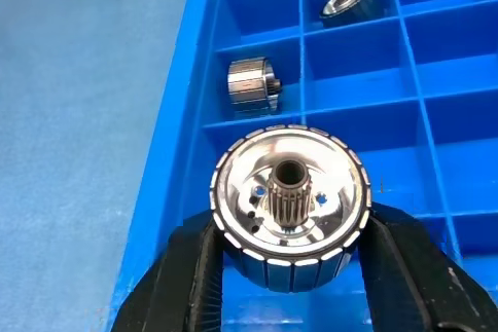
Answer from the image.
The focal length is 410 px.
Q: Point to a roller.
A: [290, 207]
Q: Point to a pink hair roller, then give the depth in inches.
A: I don't see any pink hair roller in this image.
